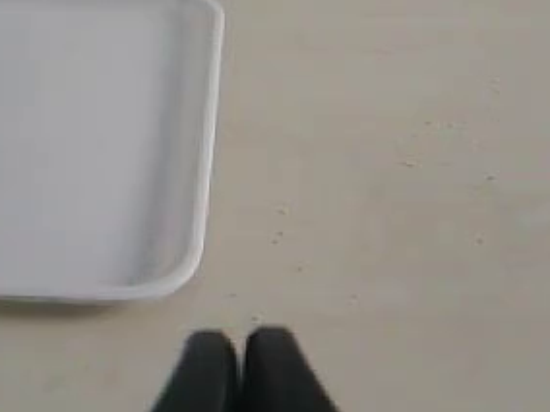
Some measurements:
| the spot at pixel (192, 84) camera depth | 50.5 centimeters |
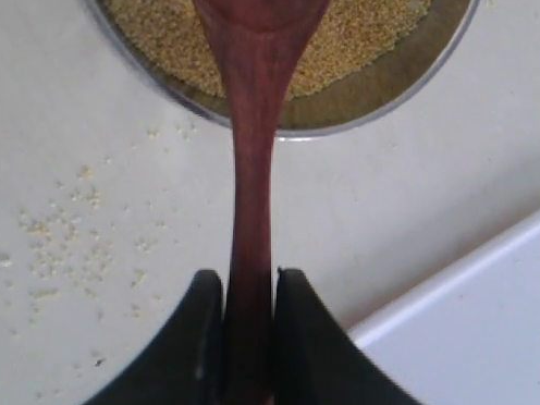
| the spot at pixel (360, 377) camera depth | 7.9 centimeters |
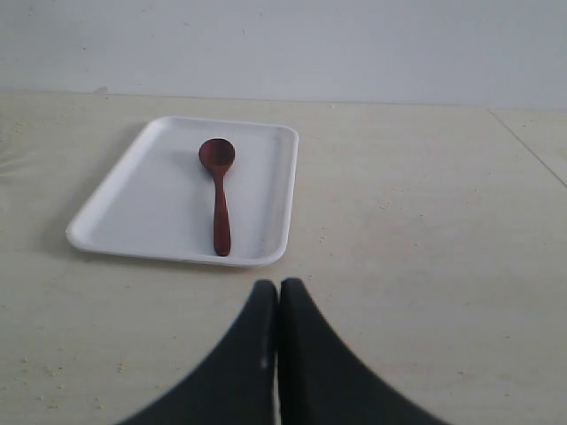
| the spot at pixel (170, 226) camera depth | 41.5 centimeters |
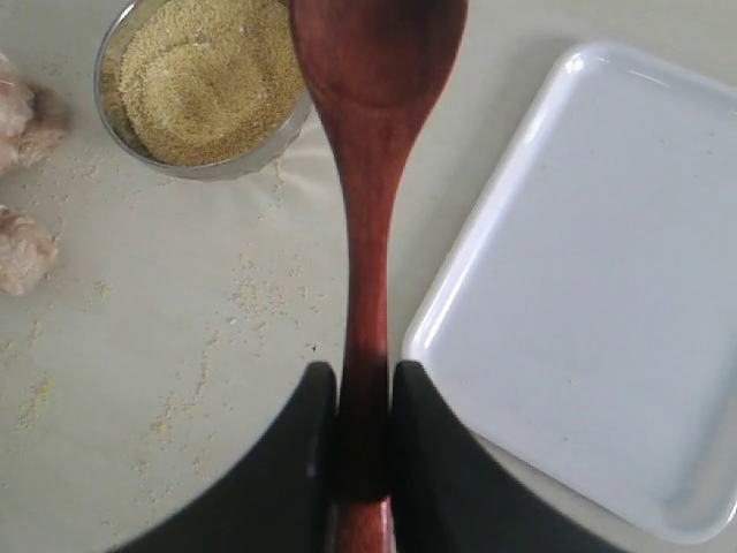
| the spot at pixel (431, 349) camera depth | 34.9 centimeters |
